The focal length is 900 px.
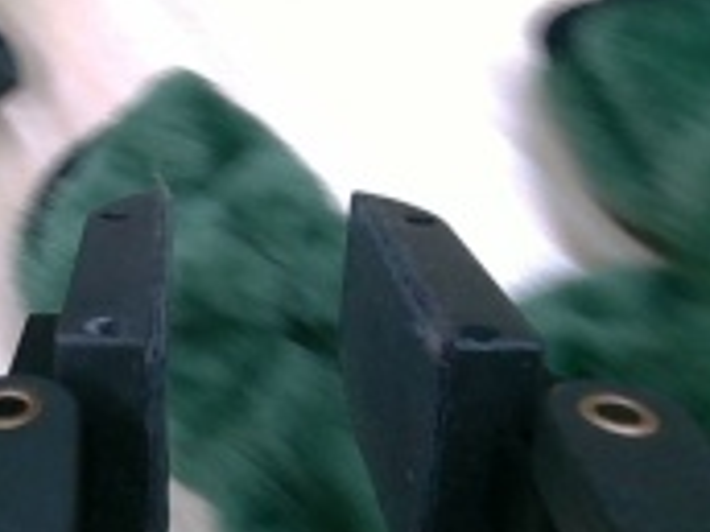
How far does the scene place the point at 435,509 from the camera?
0.08 meters

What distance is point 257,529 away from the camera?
145mm

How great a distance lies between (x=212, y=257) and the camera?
161 mm

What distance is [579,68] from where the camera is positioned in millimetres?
184

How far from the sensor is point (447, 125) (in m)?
0.20

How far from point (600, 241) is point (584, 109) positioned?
0.089ft

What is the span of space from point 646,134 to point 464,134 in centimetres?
4.4

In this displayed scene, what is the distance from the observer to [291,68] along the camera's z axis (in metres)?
0.21

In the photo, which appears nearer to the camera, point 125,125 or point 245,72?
point 125,125

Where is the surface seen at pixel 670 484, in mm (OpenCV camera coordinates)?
(20, 14, 66)

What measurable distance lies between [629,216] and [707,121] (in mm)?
24

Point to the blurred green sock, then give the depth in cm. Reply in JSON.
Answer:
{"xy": [233, 323], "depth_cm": 15.8}

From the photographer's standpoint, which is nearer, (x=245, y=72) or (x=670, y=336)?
(x=670, y=336)

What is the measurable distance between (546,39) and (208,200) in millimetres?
79

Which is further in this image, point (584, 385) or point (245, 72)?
point (245, 72)

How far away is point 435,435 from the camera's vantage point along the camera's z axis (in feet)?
0.25

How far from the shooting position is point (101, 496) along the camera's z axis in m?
0.07

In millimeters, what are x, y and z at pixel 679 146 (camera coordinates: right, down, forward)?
(53, -21, 163)
